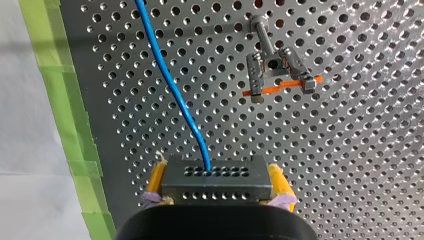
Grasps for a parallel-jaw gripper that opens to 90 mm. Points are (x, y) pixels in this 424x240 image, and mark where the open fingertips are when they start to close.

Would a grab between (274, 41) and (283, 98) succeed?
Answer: Yes

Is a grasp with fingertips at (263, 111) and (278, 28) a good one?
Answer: Yes

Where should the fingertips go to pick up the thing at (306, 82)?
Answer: [[274, 45], [277, 93]]

